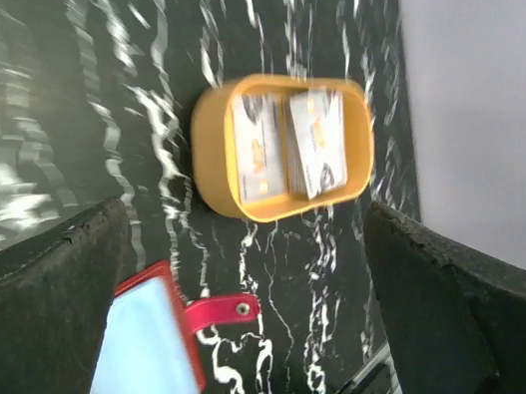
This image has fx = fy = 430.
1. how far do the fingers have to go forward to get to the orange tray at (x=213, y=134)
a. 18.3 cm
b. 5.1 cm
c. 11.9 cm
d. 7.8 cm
c.
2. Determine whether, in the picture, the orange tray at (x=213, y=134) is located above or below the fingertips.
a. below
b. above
b.
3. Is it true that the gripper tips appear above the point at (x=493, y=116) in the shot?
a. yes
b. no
b.
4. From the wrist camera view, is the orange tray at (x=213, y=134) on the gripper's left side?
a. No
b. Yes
b.
